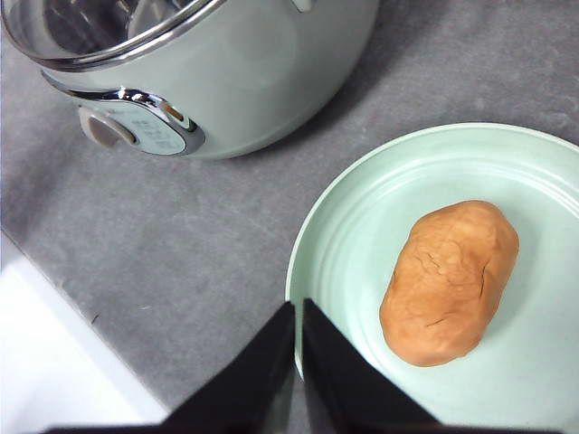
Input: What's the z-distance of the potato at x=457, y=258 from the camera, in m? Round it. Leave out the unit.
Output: 0.20
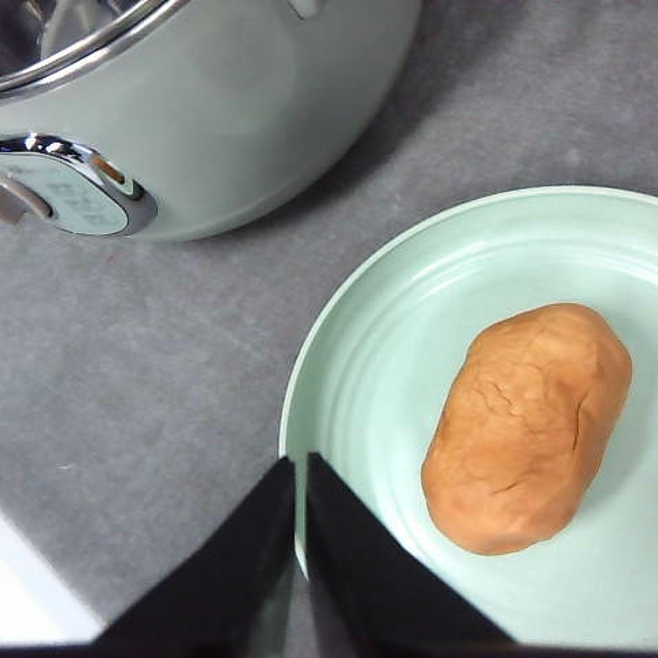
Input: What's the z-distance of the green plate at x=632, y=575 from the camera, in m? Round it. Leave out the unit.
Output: 0.22
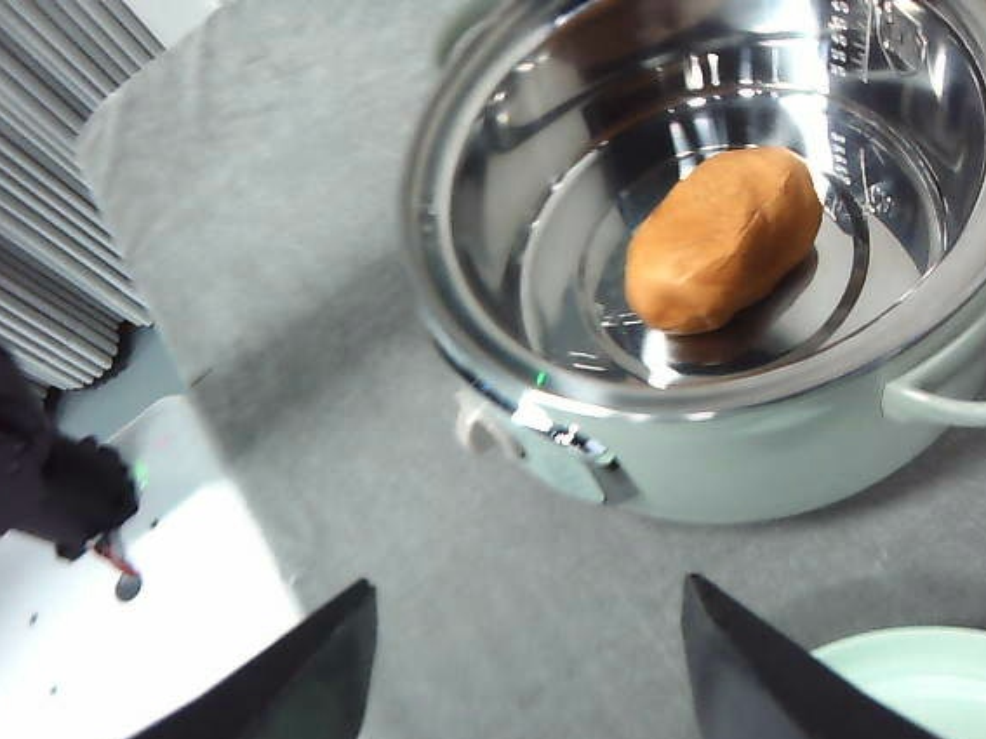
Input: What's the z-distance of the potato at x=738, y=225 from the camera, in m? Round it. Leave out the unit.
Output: 0.31
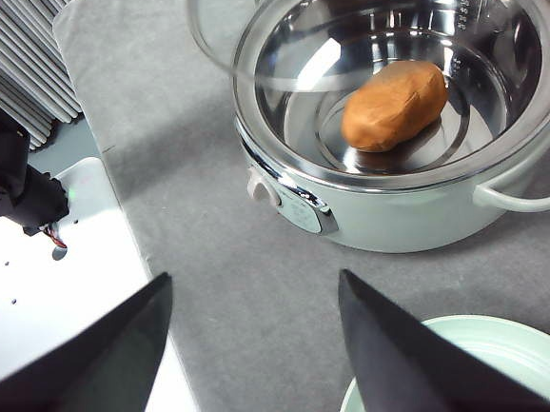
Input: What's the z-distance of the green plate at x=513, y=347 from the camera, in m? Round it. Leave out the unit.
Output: 0.31
